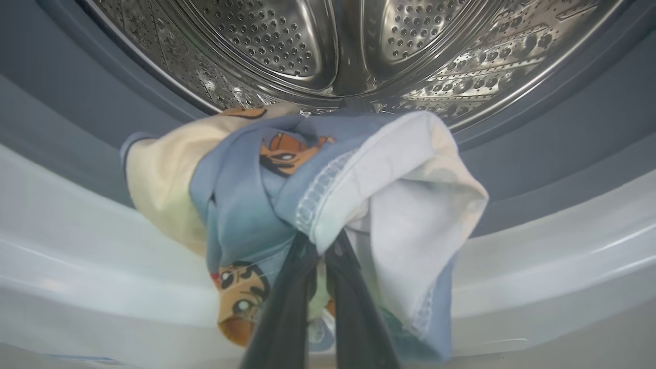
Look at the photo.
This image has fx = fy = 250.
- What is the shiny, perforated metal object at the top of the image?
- A washing machine drum
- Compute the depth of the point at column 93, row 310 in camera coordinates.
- 13.9 centimetres.
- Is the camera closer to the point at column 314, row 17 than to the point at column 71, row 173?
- No.
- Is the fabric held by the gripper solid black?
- No, it is mainly blue, white and cream.
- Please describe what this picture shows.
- A dark gripper holds a light-coloured garment with cartoon prints at the opening of a washing machine with a perforated metal drum.
